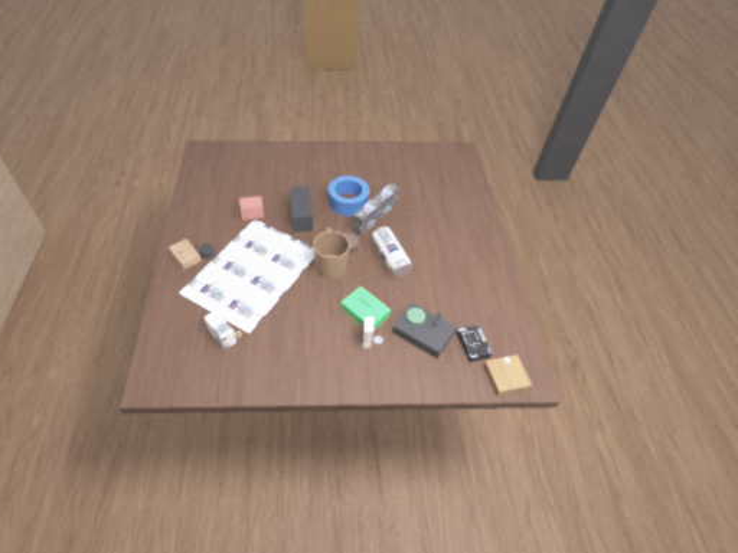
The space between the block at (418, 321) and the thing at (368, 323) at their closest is 50 mm.
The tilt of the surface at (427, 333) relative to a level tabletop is 2°.
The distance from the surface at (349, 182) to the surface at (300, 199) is 160 mm.
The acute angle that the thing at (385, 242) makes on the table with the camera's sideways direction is 66°.
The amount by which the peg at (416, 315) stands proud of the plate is 10 mm.
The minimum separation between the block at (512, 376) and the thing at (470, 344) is 15 mm.
